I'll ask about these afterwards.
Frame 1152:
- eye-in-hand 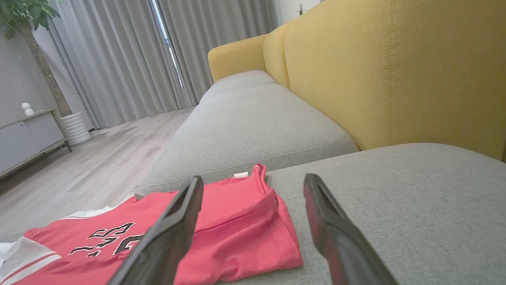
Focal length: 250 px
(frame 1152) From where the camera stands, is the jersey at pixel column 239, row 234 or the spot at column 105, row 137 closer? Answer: The jersey at pixel column 239, row 234
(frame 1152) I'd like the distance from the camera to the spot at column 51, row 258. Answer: 10.9 in
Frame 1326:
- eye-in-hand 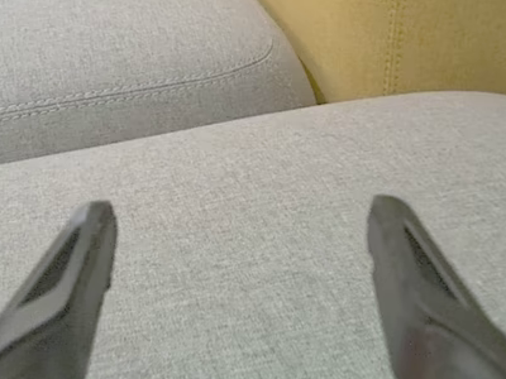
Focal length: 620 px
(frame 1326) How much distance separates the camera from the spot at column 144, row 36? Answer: 19.0 in
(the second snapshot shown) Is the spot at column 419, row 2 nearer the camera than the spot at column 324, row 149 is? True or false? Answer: False
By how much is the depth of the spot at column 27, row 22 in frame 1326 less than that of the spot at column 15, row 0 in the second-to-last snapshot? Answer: 76.9 in
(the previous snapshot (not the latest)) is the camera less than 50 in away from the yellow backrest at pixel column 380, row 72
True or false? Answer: True
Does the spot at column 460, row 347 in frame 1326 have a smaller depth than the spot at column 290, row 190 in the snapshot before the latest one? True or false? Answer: True
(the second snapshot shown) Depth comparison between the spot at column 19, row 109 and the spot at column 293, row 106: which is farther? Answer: The spot at column 293, row 106
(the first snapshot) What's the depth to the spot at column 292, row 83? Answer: 57.7 in
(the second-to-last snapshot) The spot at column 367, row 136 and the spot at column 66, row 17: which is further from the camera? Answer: The spot at column 66, row 17
